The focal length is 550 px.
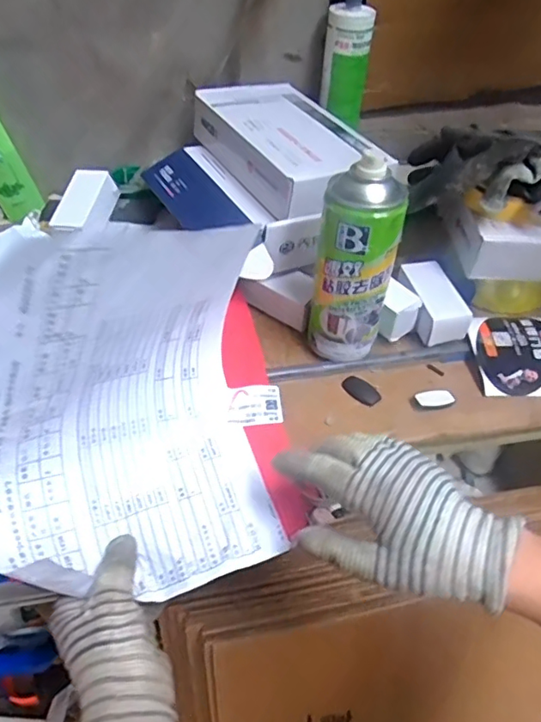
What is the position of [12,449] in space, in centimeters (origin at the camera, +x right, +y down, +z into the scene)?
(-17.0, 5.8, 36.3)

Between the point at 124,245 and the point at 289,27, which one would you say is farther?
the point at 289,27

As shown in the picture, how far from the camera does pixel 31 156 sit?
2.102ft

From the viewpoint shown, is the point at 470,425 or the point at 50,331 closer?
the point at 50,331

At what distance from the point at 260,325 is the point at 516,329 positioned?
0.835 ft

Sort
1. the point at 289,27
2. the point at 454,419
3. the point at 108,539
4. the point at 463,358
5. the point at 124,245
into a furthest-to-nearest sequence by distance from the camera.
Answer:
the point at 289,27
the point at 463,358
the point at 454,419
the point at 108,539
the point at 124,245

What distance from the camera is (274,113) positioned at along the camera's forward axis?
57.4 cm

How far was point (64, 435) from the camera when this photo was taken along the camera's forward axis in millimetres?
394

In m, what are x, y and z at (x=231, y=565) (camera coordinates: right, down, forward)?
(-0.027, 0.143, 0.385)

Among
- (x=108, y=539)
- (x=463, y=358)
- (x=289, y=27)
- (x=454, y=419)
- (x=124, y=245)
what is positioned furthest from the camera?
(x=289, y=27)

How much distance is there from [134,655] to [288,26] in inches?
24.05

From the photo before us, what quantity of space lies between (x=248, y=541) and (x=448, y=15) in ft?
2.289

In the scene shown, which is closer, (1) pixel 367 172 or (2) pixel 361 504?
(2) pixel 361 504

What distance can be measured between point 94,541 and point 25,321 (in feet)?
0.564

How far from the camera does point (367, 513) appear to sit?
0.333 m

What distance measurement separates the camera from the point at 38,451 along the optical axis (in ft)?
1.256

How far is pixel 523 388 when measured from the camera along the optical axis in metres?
0.518

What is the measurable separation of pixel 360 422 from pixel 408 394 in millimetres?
58

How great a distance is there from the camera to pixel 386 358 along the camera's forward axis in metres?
0.530

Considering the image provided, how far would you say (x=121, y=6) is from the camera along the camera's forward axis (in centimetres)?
56.3

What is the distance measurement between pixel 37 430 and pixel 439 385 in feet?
1.137

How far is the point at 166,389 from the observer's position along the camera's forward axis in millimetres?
444

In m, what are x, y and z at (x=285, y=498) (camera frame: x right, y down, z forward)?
(0.011, 0.104, 0.416)
